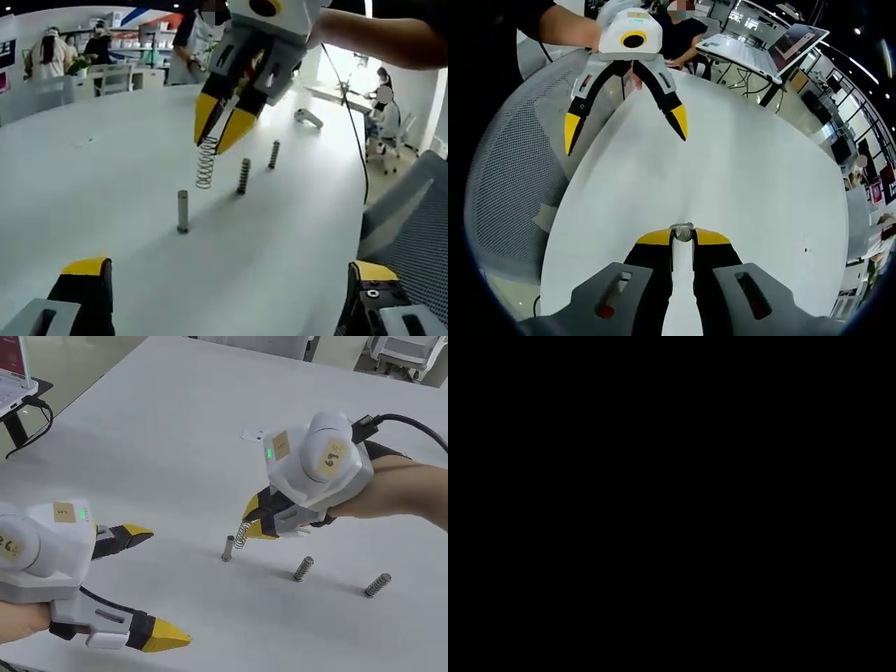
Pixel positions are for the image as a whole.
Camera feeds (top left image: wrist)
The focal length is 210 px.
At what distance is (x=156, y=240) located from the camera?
0.225m

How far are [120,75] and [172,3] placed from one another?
3.374 metres

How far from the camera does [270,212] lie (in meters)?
0.292

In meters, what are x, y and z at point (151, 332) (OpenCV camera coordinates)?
(-0.065, 0.141, 0.129)

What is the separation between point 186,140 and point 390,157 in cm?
417.0

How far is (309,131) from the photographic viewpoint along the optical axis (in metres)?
0.684

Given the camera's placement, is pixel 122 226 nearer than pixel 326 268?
No

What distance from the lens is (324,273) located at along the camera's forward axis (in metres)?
0.198

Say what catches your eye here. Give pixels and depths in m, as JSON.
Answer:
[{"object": "pin", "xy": [182, 210], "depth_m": 0.225}, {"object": "spring", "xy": [207, 164], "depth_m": 0.199}]

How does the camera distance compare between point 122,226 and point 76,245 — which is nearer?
point 76,245

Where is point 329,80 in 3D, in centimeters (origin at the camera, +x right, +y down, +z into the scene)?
(244.7, -206.8, 410.6)

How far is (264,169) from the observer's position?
402 mm

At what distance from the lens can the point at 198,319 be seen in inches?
5.83

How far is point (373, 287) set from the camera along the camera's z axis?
64mm

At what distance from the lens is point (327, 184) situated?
376 mm

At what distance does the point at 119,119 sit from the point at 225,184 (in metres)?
0.465

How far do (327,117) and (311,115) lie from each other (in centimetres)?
31.7

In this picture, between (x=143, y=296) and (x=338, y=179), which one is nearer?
(x=143, y=296)
